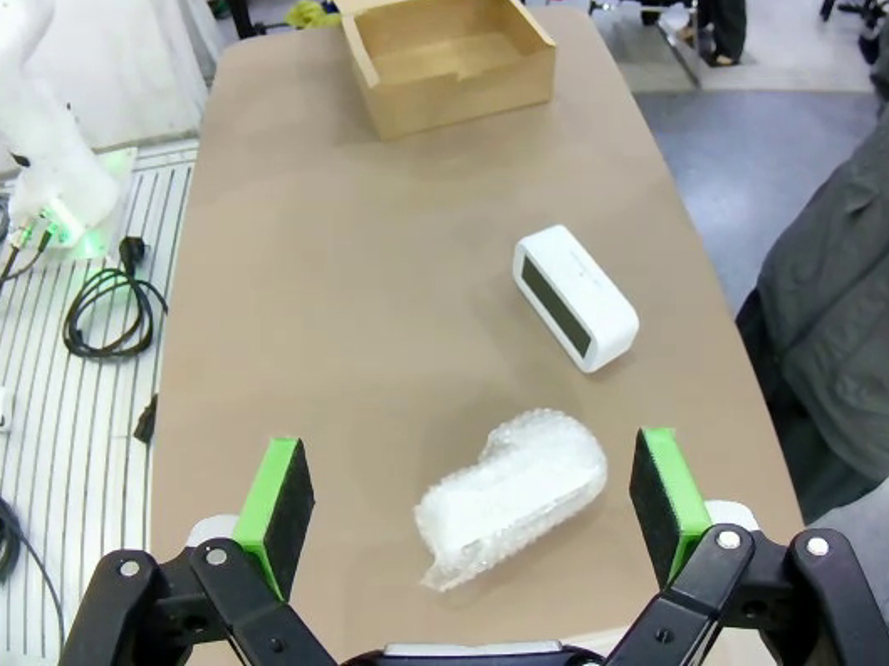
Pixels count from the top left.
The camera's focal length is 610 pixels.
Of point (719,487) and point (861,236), point (861,236) is higher.
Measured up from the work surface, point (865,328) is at 39 millimetres.
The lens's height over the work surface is 522 millimetres.
